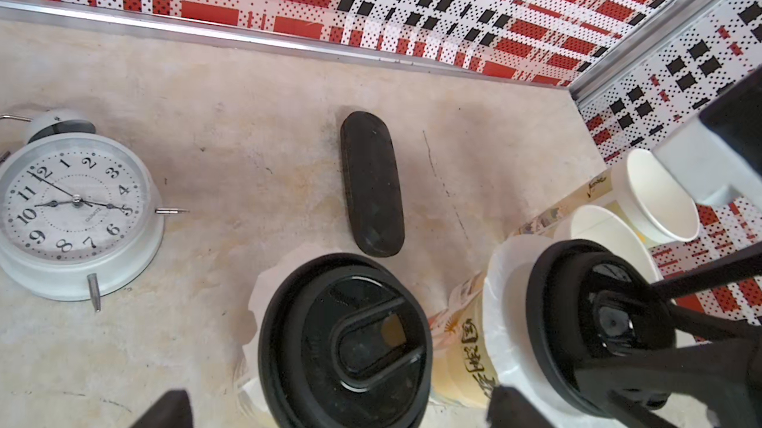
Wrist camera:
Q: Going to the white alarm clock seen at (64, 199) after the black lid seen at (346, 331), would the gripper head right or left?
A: Left.
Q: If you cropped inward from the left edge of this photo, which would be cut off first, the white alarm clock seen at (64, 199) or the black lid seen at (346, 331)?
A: The white alarm clock.
